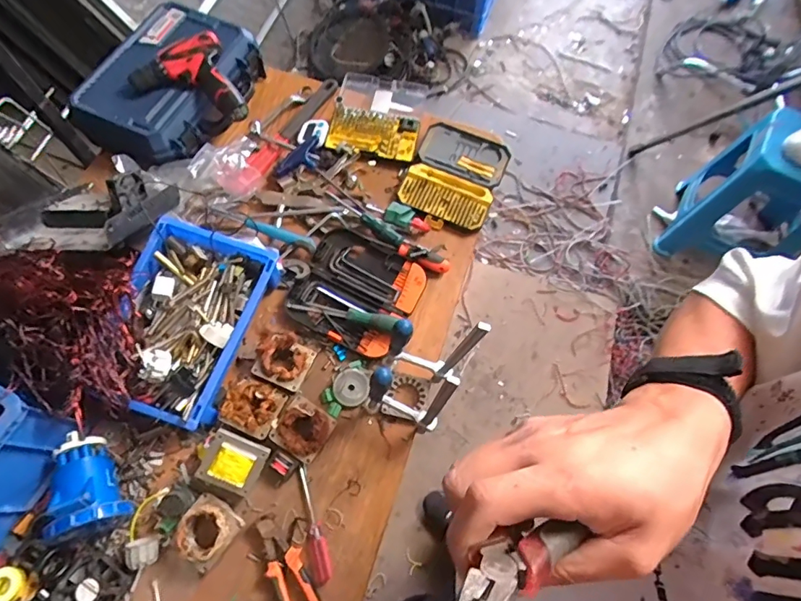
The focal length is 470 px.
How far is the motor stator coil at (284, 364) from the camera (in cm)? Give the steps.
Edge pixels: (257, 344), (309, 369)
Actual size ≈ 9.9 cm
Size in pixels = sqrt((309 - 257)^2 + (369 - 344)^2) = 58 px
Depth = focal length * actual size / size in pixels = 470 * 9.9 / 58 = 80.2 cm
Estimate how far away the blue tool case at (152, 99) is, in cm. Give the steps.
Edge pixels: (236, 24), (111, 153)
Actual size ≈ 37.0 cm
Size in pixels = sqrt((236 - 111)^2 + (153 - 24)^2) = 180 px
Depth = focal length * actual size / size in pixels = 470 * 37.0 / 180 = 96.6 cm
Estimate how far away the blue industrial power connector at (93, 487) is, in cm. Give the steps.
Edge pixels: (72, 431), (72, 538)
Actual size ≈ 15.4 cm
Size in pixels = 538 - 431 = 107 px
Depth = focal length * actual size / size in pixels = 470 * 15.4 / 107 = 67.6 cm
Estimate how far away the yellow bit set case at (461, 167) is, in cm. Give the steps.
Edge pixels: (470, 126), (439, 219)
Actual size ≈ 20.3 cm
Size in pixels = sqrt((470 - 439)^2 + (219 - 126)^2) = 98 px
Depth = focal length * actual size / size in pixels = 470 * 20.3 / 98 = 97.4 cm
